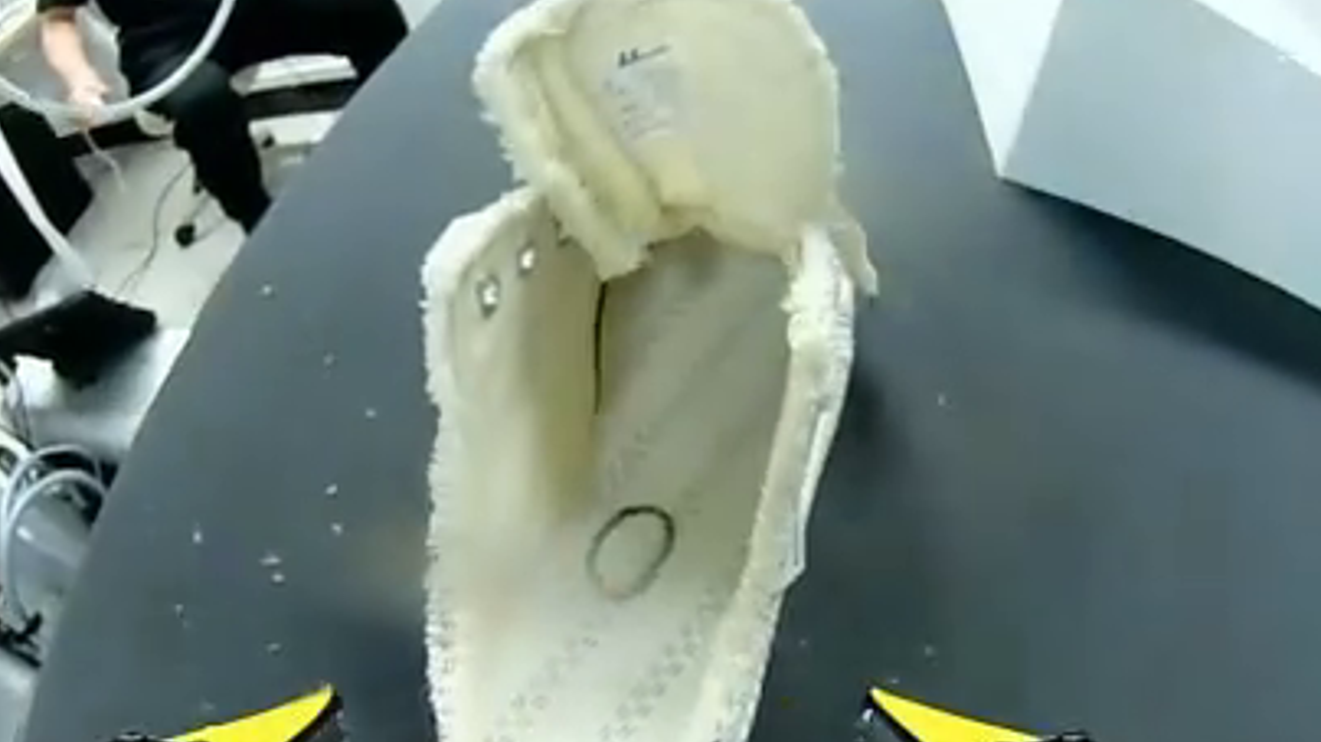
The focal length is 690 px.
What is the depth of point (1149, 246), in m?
0.273
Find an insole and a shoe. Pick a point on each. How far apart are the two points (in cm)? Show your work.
Insole: at (600, 635), depth ≈ 19.1 cm
Shoe: at (639, 325), depth ≈ 24.4 cm
Offset across the image ≈ 9.9 cm
Depth offset = 24.4 - 19.1 = 5.3 cm
Total distance = sqrt(offset across the image^2 + depth offset^2) = sqrt(9.9^2 + 5.3^2) = 11.2 cm
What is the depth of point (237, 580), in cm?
21.7
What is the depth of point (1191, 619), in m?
0.184
